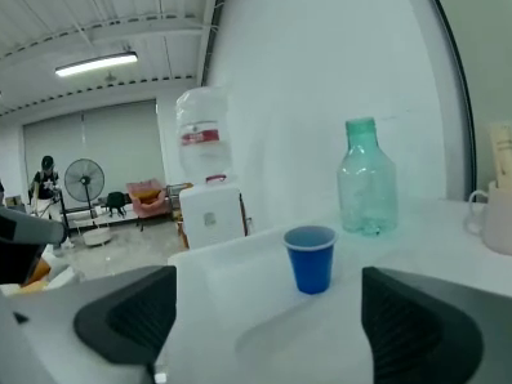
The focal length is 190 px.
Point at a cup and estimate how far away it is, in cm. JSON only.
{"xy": [308, 259], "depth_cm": 22.0}
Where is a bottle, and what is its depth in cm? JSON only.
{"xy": [366, 179], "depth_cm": 35.6}
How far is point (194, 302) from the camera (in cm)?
22.5
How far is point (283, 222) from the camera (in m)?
1.127
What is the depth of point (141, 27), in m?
1.953
